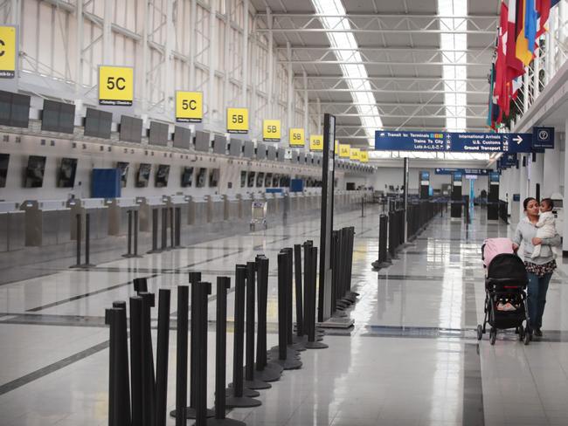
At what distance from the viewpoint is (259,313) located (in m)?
7.33

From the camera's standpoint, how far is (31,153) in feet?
80.7

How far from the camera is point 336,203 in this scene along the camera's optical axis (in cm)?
5091

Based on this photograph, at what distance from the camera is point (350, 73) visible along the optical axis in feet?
206

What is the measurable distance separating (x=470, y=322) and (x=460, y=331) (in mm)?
670

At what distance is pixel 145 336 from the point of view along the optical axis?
4.67 meters

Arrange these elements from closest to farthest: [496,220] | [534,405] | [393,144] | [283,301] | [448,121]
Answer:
[534,405], [283,301], [393,144], [496,220], [448,121]

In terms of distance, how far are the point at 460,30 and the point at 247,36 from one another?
1169 centimetres

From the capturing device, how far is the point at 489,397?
6.49 meters

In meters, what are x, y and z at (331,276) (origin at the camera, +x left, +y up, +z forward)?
(-0.56, -0.74, 10.09)

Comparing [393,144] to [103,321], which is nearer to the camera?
[103,321]

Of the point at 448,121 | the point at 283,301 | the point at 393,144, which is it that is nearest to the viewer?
the point at 283,301

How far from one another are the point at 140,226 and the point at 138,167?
877cm

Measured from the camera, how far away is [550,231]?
9.15m

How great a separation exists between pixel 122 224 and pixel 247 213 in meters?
11.9

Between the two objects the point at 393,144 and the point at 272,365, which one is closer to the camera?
the point at 272,365

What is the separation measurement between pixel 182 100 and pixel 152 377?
91.2ft

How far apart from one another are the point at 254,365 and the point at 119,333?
3135mm

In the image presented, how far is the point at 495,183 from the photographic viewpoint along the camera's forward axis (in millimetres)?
44969

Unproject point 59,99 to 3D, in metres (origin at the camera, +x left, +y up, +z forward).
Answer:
(6.57, 3.32, 25.27)

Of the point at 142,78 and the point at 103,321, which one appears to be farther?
the point at 142,78

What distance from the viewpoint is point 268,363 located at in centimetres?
741

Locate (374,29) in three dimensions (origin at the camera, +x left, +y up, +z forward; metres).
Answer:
(-5.08, 10.34, 48.47)
